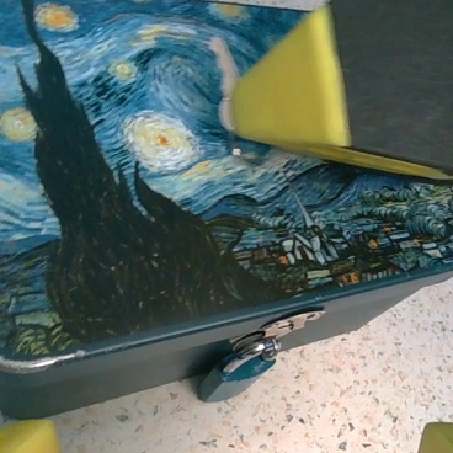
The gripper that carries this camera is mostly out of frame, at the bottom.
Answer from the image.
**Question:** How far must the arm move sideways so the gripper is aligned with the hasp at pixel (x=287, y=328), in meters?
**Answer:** 0.015 m right

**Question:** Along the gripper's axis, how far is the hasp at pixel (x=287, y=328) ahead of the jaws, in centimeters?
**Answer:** 5.8 cm

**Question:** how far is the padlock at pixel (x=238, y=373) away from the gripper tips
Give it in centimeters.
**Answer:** 7.8 cm

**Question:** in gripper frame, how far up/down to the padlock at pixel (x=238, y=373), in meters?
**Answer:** 0.037 m down

